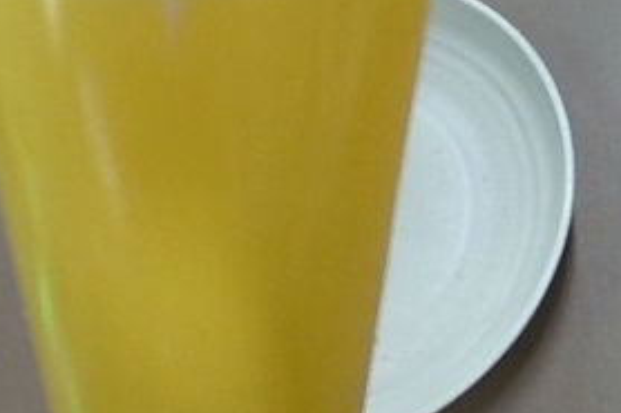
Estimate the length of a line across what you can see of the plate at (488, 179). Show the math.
True size ≈ 13.7 cm
Edge pixels: (453, 401), (513, 28)
Apparent size = sqrt((513 - 453)^2 + (401 - 28)^2) = 378 px
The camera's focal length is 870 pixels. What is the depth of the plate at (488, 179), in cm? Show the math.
Depth = focal length * true size / apparent size = 870 * 13.7 / 378 = 31.5 cm
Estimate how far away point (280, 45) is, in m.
0.06
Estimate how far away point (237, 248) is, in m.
0.07
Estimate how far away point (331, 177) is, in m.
0.07
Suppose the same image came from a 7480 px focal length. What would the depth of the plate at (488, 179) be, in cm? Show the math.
Depth = focal length * true size / apparent size = 7480 * 13.7 / 378 = 271.1 cm
